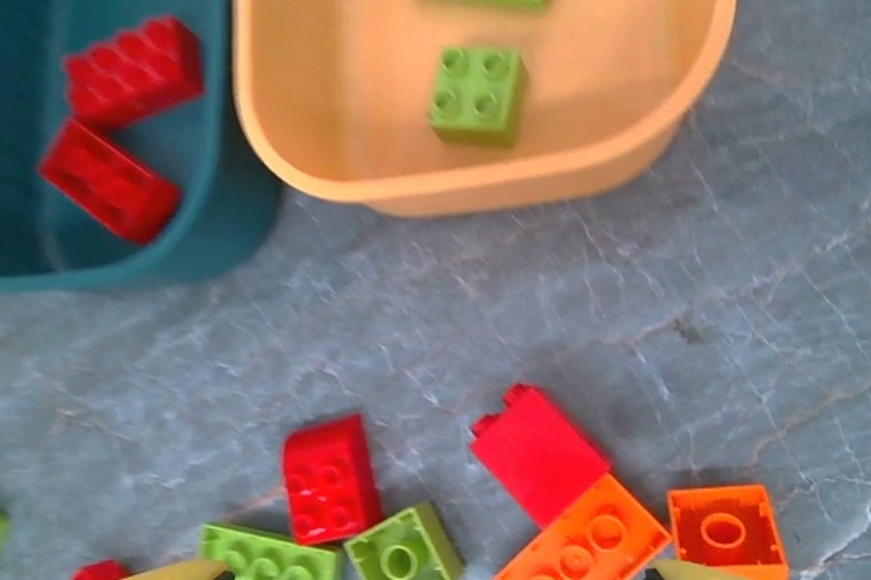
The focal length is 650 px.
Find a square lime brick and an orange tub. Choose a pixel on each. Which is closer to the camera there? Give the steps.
Square lime brick: at (406, 562), depth ≈ 24.8 cm
Orange tub: at (336, 47), depth ≈ 28.3 cm
Depths: 24.8 < 28.3
Closer to the camera: square lime brick
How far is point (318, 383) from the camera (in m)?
0.283
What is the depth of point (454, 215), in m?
0.271
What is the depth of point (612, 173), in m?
0.223
